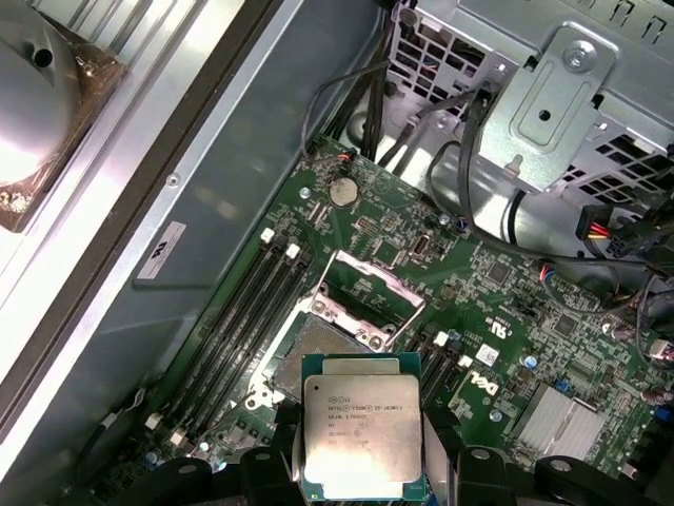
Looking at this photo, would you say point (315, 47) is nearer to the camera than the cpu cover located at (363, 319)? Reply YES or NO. YES
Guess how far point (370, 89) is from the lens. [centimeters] It's about 31.2 cm away.
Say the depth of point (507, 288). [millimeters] Roughly 291 mm from the viewpoint.
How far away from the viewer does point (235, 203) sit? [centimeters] Its depth is about 23.9 cm.
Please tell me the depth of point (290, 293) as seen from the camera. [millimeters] It's roughly 294 mm from the lens.
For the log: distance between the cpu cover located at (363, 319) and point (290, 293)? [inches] ~2.2 in
